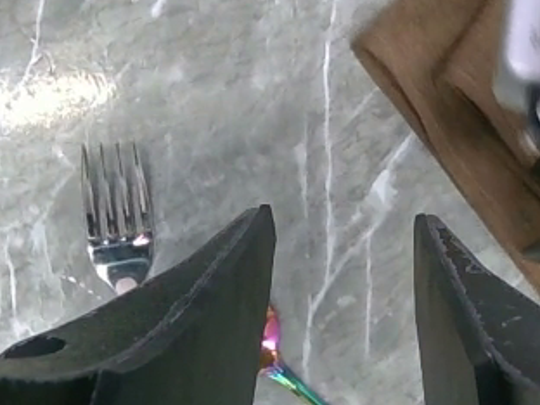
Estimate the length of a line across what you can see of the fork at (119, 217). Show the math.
Actual size ≈ 2.6 cm
Opposite edges: (86, 221), (150, 215)
Apparent size = √((150 − 86)² + (221 − 215)²) = 64 px
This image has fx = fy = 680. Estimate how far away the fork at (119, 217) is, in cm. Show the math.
Distance from the camera = focal length × actual size / apparent size = 680 × 2.6 / 64 = 27.6 cm
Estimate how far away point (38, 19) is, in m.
0.273
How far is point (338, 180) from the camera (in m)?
0.320
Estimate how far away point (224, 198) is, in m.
0.301
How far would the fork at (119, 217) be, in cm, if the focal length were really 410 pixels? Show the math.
Distance from the camera = focal length × actual size / apparent size = 410 × 2.6 / 64 = 16.7 cm
